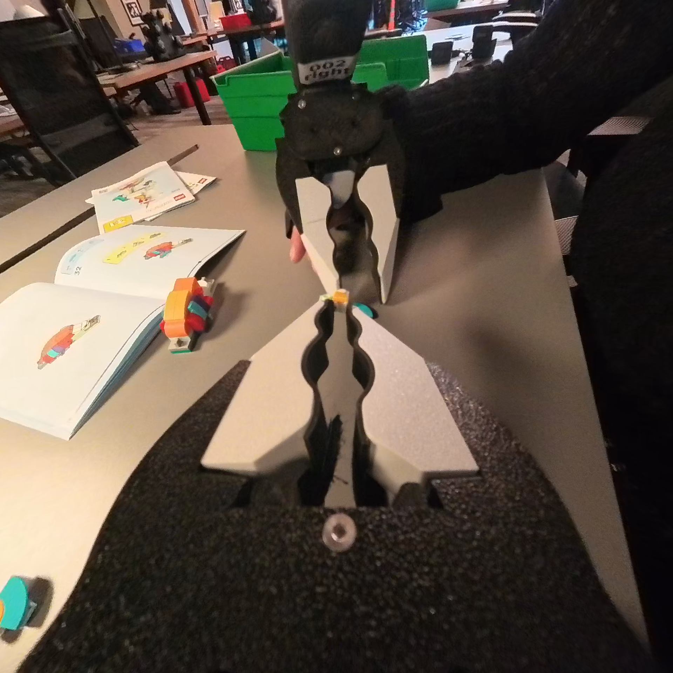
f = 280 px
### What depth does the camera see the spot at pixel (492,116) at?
roughly 28.7cm

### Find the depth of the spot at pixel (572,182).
roughly 41.5cm

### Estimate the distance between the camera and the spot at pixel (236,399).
roughly 8.1cm

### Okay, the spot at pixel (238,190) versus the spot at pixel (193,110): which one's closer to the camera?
the spot at pixel (238,190)

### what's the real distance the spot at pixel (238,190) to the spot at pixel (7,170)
roughly 506.7cm

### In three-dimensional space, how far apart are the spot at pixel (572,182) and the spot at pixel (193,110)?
roughly 567.1cm

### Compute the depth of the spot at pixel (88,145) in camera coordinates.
roughly 160.2cm

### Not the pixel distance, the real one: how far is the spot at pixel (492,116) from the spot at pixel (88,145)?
roughly 221.9cm

